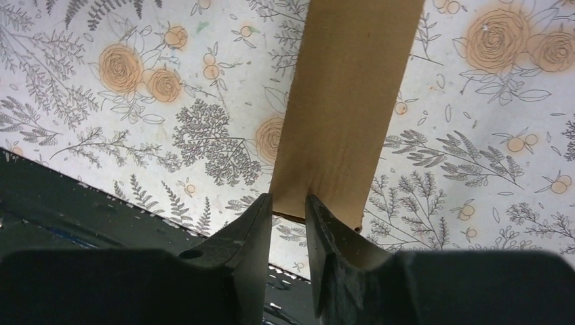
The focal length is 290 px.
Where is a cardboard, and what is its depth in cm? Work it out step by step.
Position in the image: (360, 32)
Edges: (290, 93), (390, 115)
Size in the image = sqrt((390 - 290)**2 + (115 - 93)**2) = 102 px
Physical size ~ 5.1 cm
Distance = focal length * physical size / size in the image = 290 * 5.1 / 102 = 14.5 cm
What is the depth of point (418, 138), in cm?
22.6
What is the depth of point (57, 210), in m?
0.283
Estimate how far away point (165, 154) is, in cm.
25.6
